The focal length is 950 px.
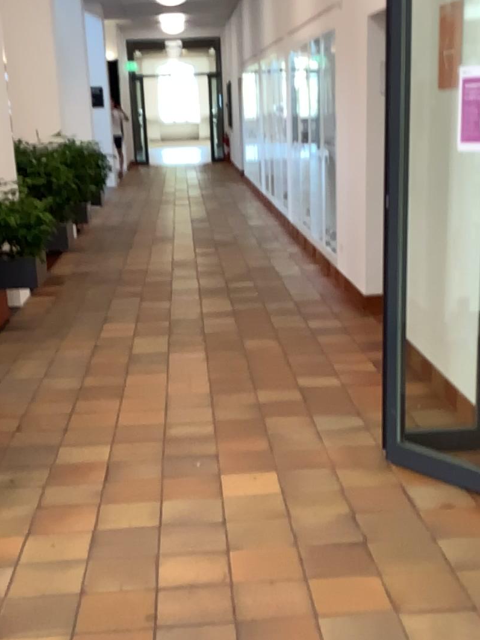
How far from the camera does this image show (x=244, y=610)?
9.94ft

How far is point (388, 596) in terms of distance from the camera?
3.09 metres

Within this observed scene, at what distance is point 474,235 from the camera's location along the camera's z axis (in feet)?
14.5

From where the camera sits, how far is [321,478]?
162 inches

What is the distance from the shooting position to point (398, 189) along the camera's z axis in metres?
3.99

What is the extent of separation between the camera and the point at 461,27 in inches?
170

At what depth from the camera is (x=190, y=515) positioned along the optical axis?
12.4ft

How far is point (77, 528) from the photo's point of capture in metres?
3.69
